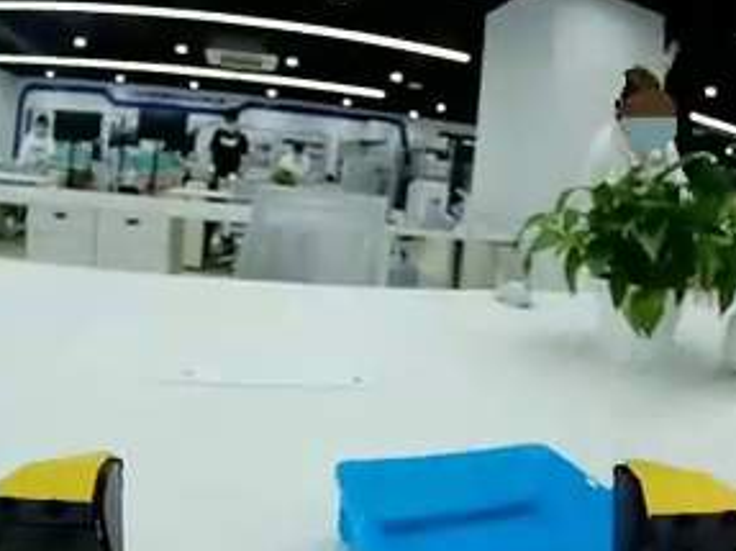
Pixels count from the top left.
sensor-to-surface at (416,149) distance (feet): 16.5
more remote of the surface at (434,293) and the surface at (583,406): surface at (434,293)
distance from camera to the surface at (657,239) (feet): 2.2
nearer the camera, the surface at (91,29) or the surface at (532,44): surface at (532,44)
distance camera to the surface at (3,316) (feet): 2.2
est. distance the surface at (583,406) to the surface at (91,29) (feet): 18.5
